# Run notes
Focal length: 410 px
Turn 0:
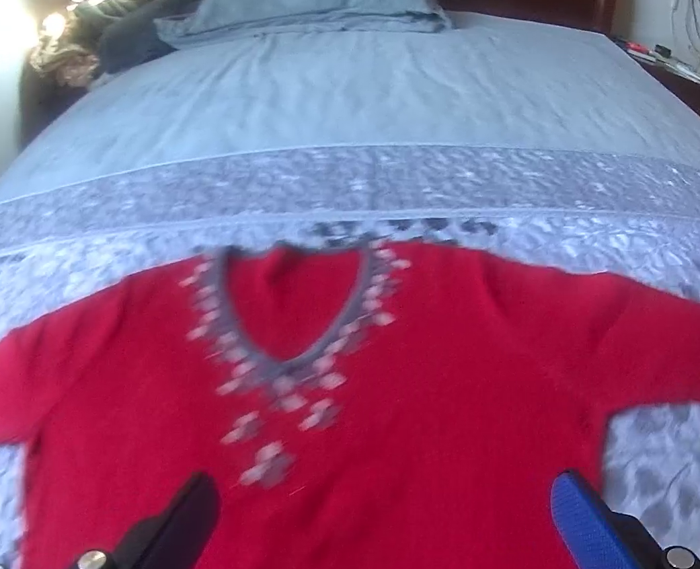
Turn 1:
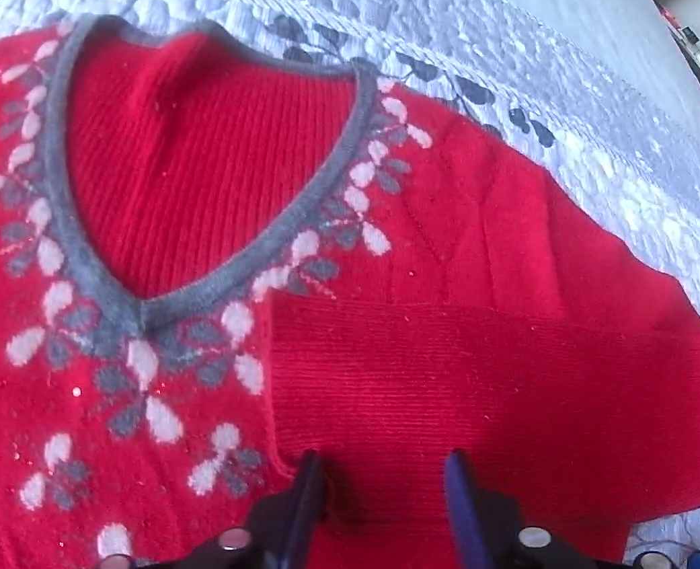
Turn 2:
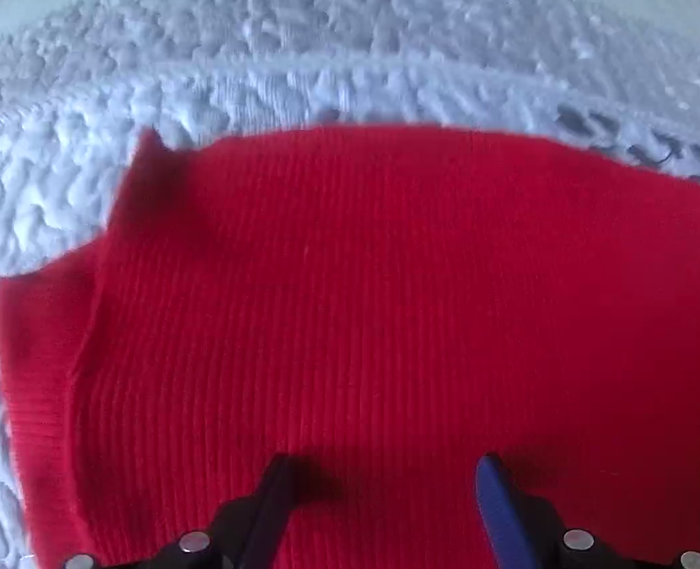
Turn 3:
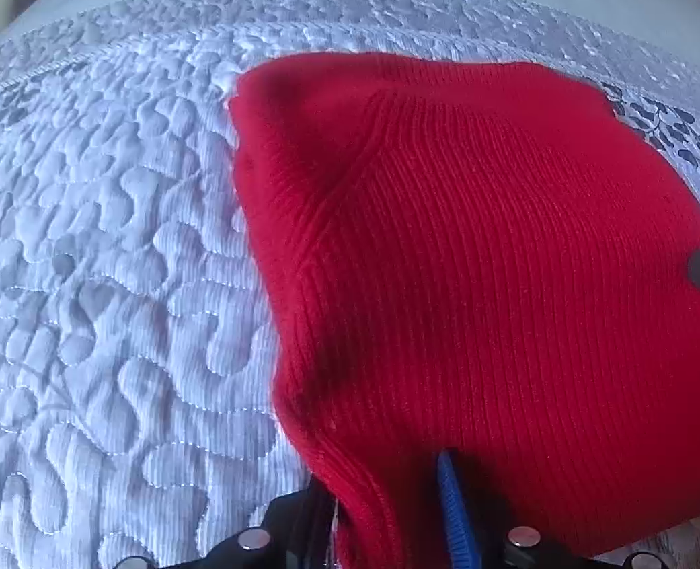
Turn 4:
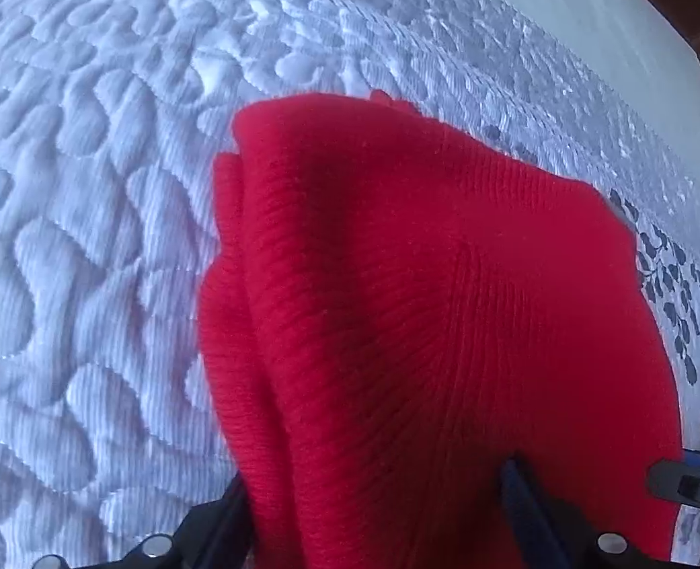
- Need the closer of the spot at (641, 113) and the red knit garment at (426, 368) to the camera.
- the red knit garment at (426, 368)
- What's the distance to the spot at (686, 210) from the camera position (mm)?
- approximately 355 mm
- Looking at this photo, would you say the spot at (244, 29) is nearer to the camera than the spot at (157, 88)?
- no
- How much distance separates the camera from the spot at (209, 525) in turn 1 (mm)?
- approximately 101 mm
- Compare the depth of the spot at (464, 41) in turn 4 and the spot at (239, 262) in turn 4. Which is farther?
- the spot at (464, 41) in turn 4
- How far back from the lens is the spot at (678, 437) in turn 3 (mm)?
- approximately 108 mm
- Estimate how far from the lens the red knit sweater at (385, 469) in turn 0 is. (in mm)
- approximately 242 mm
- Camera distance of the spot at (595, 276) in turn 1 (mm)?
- approximately 201 mm
